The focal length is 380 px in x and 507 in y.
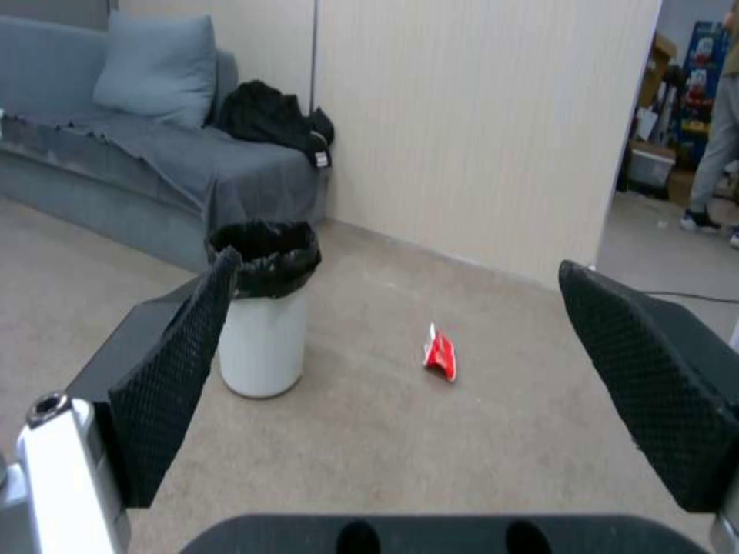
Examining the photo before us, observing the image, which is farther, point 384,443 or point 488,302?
point 488,302

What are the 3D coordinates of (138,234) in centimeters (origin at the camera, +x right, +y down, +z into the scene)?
(-84.0, -12.6, 134.9)

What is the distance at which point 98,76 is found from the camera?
1.877m

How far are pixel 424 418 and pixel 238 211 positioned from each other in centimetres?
75.2

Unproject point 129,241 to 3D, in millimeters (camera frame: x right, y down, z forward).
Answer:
(-894, -108, 1381)

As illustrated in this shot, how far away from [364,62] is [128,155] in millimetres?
967

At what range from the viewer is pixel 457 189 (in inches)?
64.54

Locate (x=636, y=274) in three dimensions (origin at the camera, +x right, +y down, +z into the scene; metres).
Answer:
(1.300, -0.025, 1.840)

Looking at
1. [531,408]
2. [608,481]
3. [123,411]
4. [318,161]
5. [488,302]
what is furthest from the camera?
[318,161]

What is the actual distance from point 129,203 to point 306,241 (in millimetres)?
841

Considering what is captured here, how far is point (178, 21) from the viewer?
167.4cm

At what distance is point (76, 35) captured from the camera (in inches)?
70.61

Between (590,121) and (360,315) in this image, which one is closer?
(360,315)

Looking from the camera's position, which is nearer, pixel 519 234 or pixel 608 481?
pixel 608 481

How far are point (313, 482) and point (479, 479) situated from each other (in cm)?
32.3

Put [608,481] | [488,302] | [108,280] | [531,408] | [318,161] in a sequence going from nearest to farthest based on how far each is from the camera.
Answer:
1. [608,481]
2. [531,408]
3. [108,280]
4. [488,302]
5. [318,161]

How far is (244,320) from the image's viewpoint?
78.0 centimetres

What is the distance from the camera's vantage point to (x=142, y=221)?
132.6cm

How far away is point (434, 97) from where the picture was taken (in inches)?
62.41

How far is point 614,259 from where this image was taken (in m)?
1.971

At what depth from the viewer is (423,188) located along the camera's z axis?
169.1 centimetres

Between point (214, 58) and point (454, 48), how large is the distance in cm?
107.5

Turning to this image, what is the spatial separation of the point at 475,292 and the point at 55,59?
2.054 meters
